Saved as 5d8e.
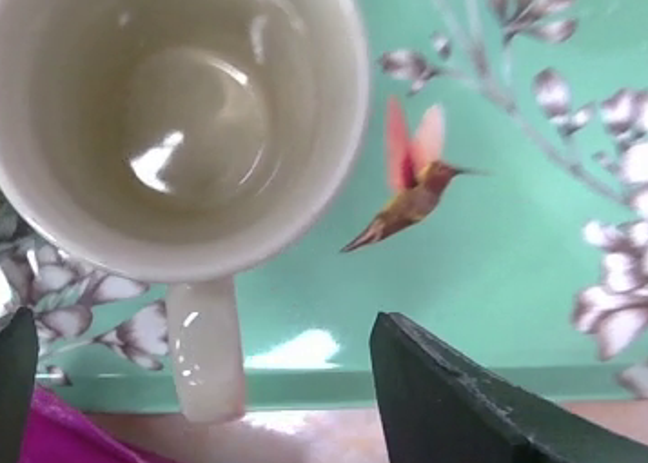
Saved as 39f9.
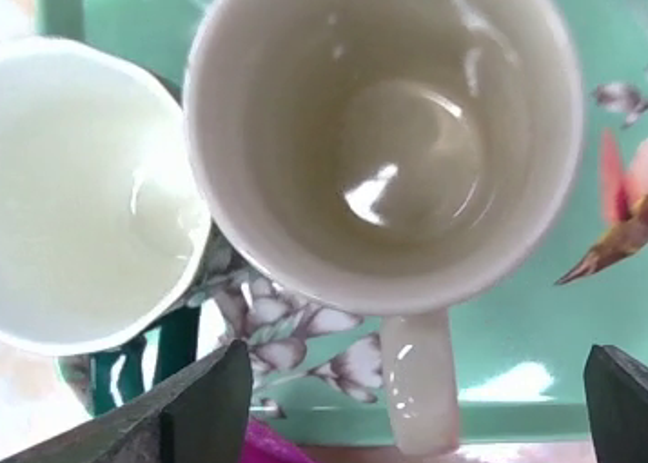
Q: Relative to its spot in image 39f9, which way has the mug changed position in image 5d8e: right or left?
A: left
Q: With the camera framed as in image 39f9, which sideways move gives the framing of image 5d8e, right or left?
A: right
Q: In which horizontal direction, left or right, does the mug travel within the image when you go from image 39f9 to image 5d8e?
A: left
